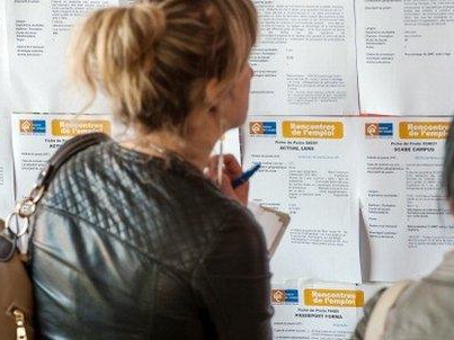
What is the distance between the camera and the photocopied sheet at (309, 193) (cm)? It's 247.5 centimetres away.
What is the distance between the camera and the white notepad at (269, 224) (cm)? It's 235.0 centimetres away.
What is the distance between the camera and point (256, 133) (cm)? It's 248.1 centimetres away.
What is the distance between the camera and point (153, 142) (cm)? It's 196.5 centimetres away.
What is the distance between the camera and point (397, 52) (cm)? It's 238.7 centimetres away.
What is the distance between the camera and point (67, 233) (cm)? It's 193.6 centimetres away.
